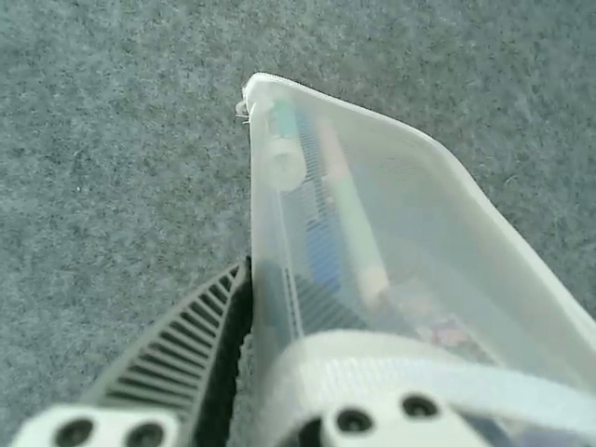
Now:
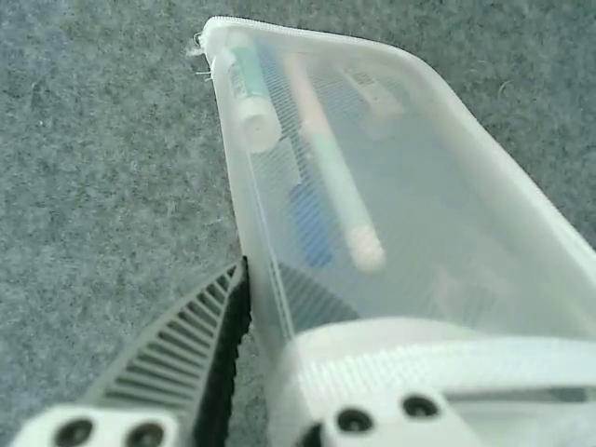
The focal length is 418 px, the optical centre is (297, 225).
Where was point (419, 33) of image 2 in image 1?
[434, 129]
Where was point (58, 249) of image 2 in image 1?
[76, 313]
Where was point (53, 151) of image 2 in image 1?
[86, 216]
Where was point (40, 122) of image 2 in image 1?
[77, 188]
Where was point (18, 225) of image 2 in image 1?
[39, 288]
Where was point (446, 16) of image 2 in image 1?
[458, 116]
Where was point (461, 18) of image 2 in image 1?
[471, 118]
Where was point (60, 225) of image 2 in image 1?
[83, 290]
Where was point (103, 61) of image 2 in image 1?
[145, 136]
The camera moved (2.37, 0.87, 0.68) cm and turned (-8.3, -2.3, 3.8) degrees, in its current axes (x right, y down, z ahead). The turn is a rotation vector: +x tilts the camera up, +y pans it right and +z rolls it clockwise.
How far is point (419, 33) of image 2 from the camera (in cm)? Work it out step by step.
In image 1: (434, 129)
Lens distortion: small
Without the rotation = (434, 129) rotated by (8.3, 2.3, -3.8) degrees = (451, 50)
Shift in x = 451 − 419 = 32 px
Pixels from centre = 451 − 297 = 154 px
Depth = (focal length × move right − pixels from centre × move ahead) / shift = (418 × 2.37 − 154 × 0.68) / 32 = (990.66 − 104.72) / 32 = 885.94 / 32 = 27.7 cm
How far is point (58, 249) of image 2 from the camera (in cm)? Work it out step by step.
In image 1: (76, 313)
Lens distortion: small
Without the rotation = (76, 313) rotated by (8.3, 2.3, -3.8) degrees = (106, 263)
Shift in x = 106 − 58 = 48 px
Pixels from centre = 106 − 297 = -191 px
Depth = (focal length × move right − pixels from centre × move ahead) / shift = (418 × 2.37 − (-191) × 0.68) / 48 = (990.66 − (-129.88)) / 48 = 1120.54 / 48 = 23.3 cm
